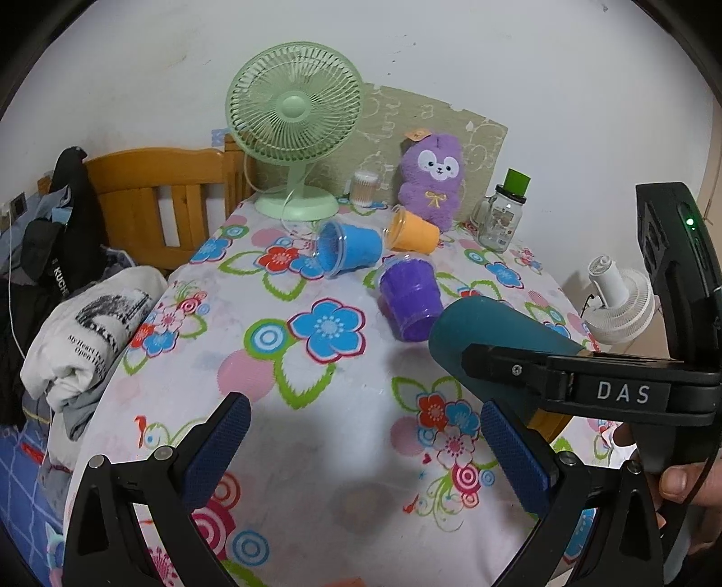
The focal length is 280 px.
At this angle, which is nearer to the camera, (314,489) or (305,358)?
(314,489)

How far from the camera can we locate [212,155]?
0.49 meters

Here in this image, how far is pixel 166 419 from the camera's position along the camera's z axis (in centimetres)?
18.4

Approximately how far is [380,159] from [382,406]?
0.55 meters

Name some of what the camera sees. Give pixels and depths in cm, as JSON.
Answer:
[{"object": "floral tablecloth", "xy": [280, 389], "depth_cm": 23.8}]

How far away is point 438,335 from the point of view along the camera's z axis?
19.2 cm

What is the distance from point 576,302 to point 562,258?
24.4 cm

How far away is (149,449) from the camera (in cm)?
15.9

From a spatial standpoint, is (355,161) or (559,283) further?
(559,283)

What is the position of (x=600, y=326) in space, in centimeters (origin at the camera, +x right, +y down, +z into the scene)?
(74.5, 3.6, 63.6)

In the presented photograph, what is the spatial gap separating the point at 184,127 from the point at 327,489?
771 mm

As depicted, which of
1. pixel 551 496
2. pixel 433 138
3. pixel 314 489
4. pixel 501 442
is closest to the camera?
pixel 551 496

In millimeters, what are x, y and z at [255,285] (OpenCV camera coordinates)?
(-138, -38, 334)

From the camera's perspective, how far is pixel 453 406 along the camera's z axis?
256 mm

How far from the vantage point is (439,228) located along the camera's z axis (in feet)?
1.86

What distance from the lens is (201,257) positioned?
1.174 feet

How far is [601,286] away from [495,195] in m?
0.48

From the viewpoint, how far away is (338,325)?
12.23 inches
